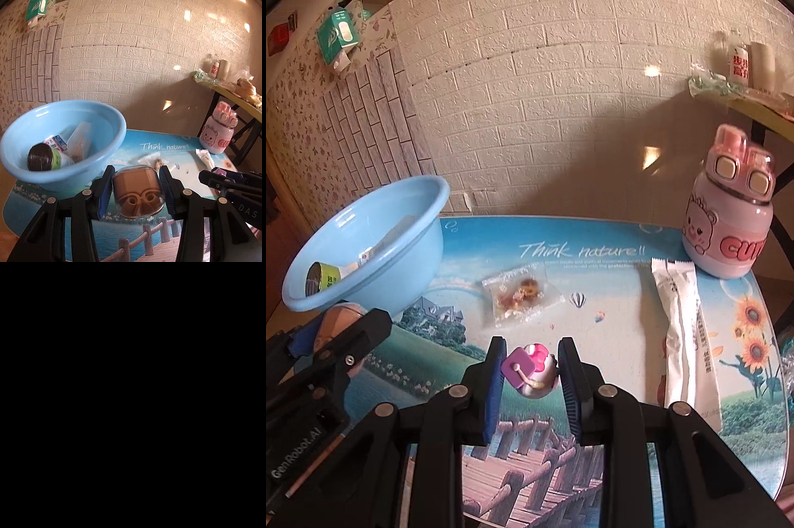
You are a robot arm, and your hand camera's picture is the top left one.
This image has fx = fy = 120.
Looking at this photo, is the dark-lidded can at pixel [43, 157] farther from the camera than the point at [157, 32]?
No

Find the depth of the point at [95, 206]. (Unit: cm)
I'd estimate 6.7 centimetres.

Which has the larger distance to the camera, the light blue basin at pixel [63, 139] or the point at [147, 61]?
The point at [147, 61] is further away.

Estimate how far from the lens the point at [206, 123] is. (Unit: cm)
Approximately 34.1 centimetres.

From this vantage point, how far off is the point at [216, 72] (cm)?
60.4 centimetres, roughly.

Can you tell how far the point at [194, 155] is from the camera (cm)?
The depth is 31.9 centimetres.

